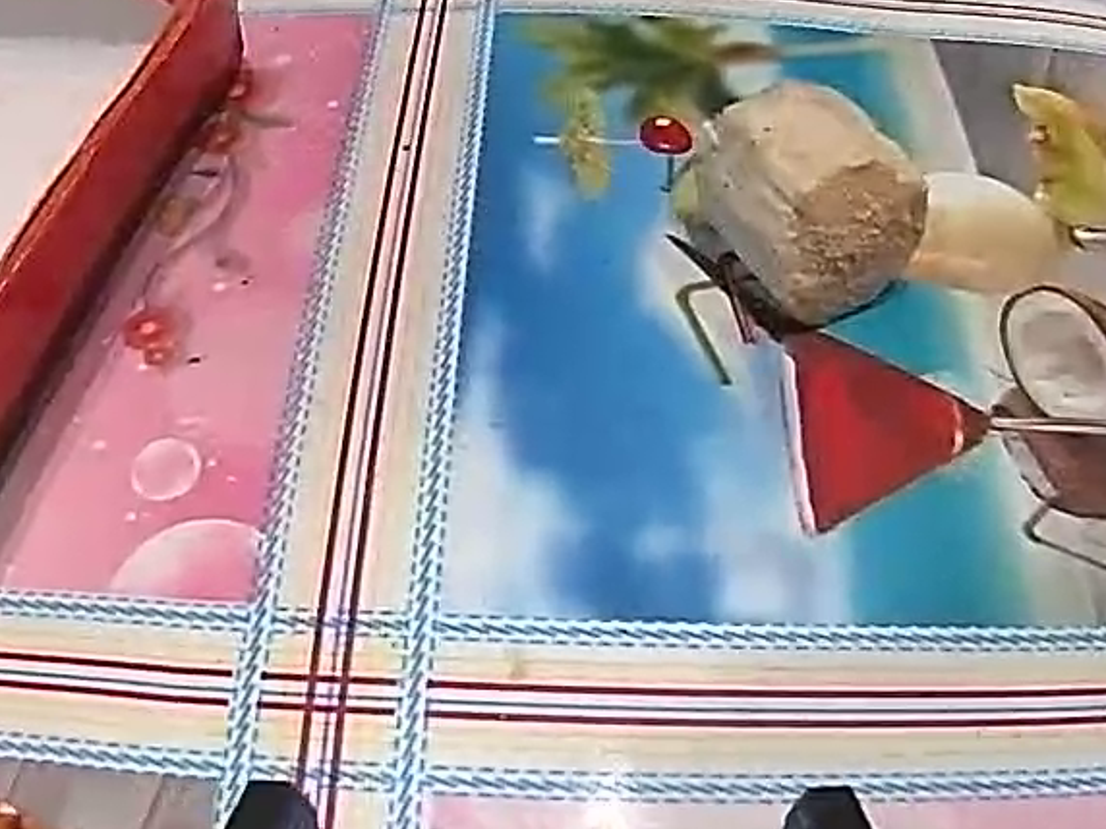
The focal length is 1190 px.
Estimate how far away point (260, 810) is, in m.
0.11
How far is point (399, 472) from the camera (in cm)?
15.3
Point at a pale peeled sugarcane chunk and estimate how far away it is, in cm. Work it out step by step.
Location: (807, 188)
Edges: (732, 105), (887, 286)
Size in the image = sqrt((887 - 732)**2 + (286 - 105)**2) = 238 px
True size ~ 3.3 cm
Depth = focal length * true size / size in the image = 1190 * 3.3 / 238 = 16.5 cm
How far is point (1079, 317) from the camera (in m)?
0.17
